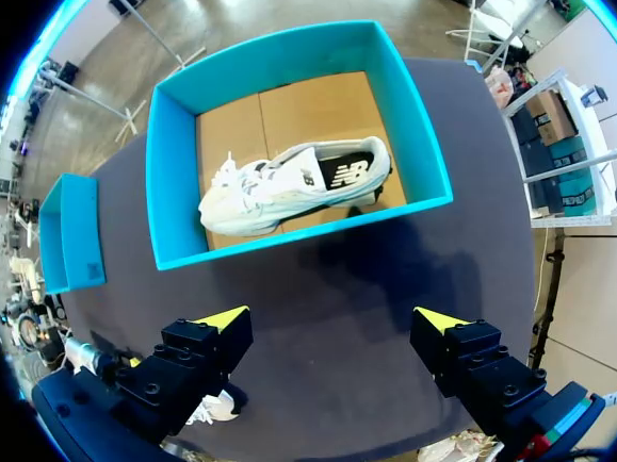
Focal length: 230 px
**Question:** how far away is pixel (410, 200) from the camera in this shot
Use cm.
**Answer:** Roughly 32.1 cm from the viewpoint.

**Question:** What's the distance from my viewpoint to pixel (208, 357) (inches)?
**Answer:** 2.7 in, roughly.

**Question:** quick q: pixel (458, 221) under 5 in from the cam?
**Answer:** nope

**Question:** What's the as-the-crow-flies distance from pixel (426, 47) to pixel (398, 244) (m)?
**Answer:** About 1.694 m apart.

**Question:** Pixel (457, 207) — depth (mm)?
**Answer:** It's roughly 337 mm from the lens.

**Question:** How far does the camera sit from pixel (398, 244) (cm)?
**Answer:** It's 34.9 cm away.

